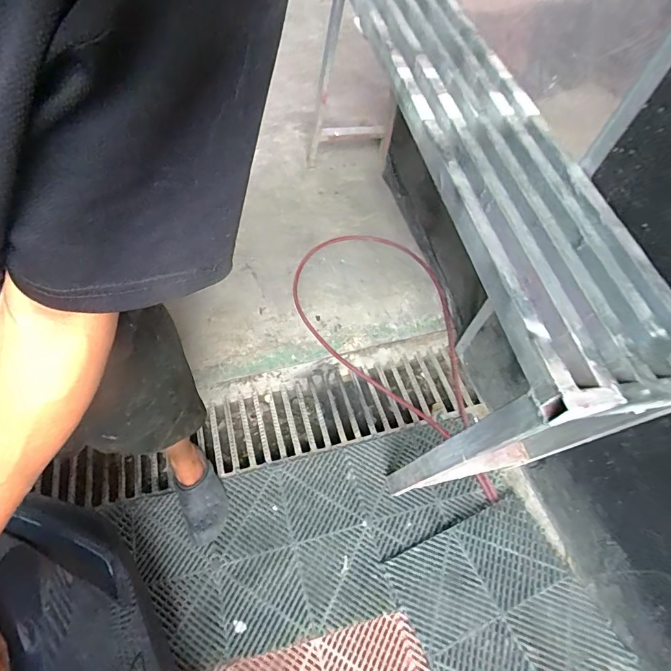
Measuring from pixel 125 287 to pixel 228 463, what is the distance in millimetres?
1036

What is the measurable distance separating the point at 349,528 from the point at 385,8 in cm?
141.8

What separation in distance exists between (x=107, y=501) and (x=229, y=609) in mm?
421

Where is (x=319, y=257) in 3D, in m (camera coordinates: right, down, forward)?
(-0.072, -0.296, 1.558)

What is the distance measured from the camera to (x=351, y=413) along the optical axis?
1.288 meters

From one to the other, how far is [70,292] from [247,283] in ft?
4.208

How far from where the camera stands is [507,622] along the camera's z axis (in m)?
1.019

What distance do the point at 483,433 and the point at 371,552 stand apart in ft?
1.759

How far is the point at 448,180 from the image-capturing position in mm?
773

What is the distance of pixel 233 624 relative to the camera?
3.183 ft

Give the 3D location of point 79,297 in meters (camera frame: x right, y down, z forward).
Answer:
(-0.151, -0.022, 0.228)

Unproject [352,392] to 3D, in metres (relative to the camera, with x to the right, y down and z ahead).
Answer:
(0.044, 0.177, 1.321)

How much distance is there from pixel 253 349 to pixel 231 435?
0.910 feet

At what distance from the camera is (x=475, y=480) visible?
1.178 meters

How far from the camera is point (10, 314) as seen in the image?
25.4 cm

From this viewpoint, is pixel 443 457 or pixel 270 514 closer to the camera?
pixel 443 457

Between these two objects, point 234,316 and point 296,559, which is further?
point 234,316

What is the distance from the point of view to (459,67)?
3.291ft

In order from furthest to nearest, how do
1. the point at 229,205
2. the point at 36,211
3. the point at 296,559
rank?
the point at 296,559, the point at 229,205, the point at 36,211

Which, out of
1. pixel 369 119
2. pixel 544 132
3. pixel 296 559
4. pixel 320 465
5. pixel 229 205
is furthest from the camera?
pixel 369 119

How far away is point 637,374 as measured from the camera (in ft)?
1.943

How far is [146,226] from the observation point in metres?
0.216

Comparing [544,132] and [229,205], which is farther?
[544,132]
